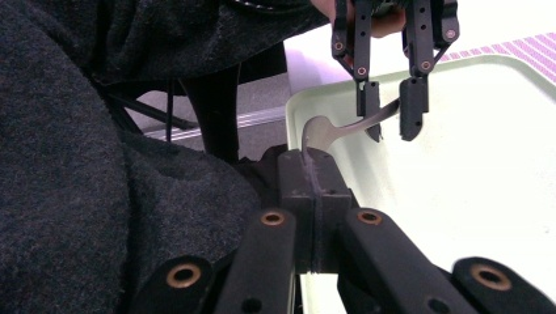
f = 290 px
(1) Depth to point (226, 145), please.
A) 53 centimetres B) 33 centimetres
Solution: A
(2) So which is further, point (324, 105) or point (320, 226)?
A) point (324, 105) B) point (320, 226)
Solution: A
(3) Looking at this photo, would you say point (321, 293) is nearer to the camera than point (450, 68)?
A) Yes B) No
Solution: A
(4) How far away does point (303, 262) sit from the point where this was shot?
A) 5 centimetres B) 1 centimetre C) 3 centimetres D) 8 centimetres
Solution: D
(5) What's the depth to point (512, 247)?
A) 14 centimetres B) 7 centimetres C) 20 centimetres D) 10 centimetres
Solution: C
(6) how far between point (324, 105) and point (512, 247)
A) 22 centimetres B) 33 centimetres
Solution: A
